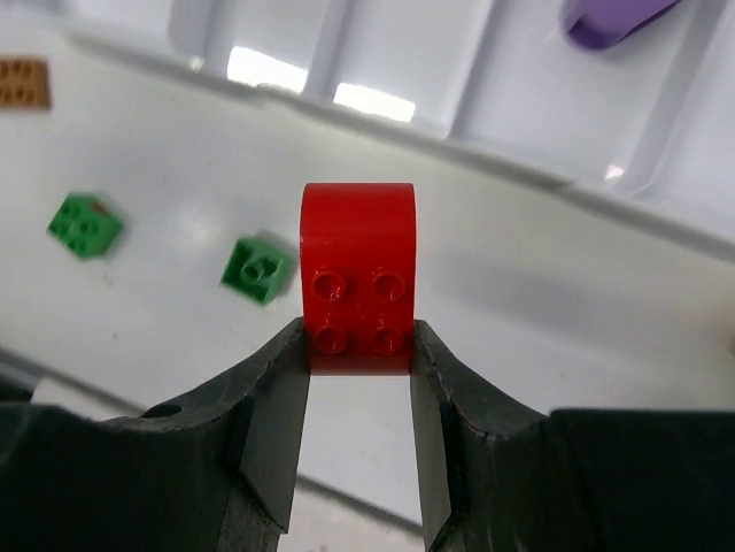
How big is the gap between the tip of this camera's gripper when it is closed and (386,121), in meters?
0.16

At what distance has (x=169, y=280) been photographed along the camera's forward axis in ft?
1.00

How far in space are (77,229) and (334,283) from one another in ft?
0.80

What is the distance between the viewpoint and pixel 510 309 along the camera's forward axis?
27.7 centimetres

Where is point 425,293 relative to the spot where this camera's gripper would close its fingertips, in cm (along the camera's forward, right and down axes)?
(13.4, 3.6, -0.6)

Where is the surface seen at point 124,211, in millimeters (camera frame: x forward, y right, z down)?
(302, -170, -42)

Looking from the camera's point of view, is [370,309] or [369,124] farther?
[369,124]

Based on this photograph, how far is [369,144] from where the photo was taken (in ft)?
0.89

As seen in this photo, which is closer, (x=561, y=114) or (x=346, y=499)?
(x=561, y=114)

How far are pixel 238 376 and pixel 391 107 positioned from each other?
0.21 meters

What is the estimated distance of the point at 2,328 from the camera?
33.2cm

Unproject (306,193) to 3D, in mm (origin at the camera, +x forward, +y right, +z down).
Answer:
(133, -21, -24)

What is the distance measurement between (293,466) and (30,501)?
3.61 inches

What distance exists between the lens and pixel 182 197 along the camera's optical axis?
294mm

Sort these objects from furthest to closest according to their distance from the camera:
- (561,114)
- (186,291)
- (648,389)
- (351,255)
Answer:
(186,291)
(648,389)
(561,114)
(351,255)

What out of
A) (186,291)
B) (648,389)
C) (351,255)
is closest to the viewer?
(351,255)

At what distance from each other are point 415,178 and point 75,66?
23.2cm

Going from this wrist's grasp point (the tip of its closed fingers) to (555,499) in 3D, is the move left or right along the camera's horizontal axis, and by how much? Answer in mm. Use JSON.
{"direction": "right", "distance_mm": 19}

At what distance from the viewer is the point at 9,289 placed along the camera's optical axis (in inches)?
12.81

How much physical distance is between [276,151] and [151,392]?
7.74 inches

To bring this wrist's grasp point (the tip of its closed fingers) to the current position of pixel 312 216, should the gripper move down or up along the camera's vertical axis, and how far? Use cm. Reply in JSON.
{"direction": "up", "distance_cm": 3.5}

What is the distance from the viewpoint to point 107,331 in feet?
1.05

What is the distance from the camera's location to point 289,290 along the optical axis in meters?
0.30

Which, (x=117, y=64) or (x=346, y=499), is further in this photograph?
(x=346, y=499)

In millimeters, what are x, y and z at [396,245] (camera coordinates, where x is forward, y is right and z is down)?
(127, 6, -8)

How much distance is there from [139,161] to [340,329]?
0.771 feet

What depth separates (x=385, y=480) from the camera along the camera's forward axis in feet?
1.02
